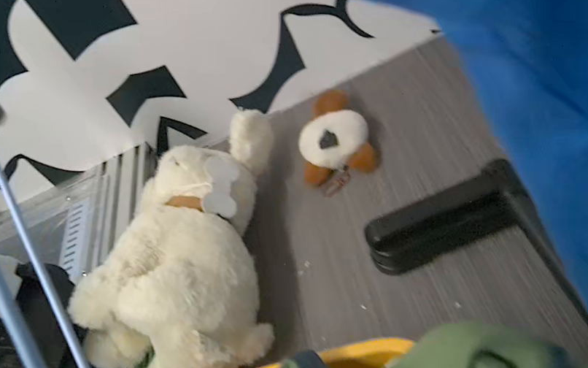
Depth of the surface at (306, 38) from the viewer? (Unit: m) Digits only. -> 0.637
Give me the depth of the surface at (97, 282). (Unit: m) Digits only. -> 0.395
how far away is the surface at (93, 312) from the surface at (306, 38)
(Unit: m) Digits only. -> 0.410
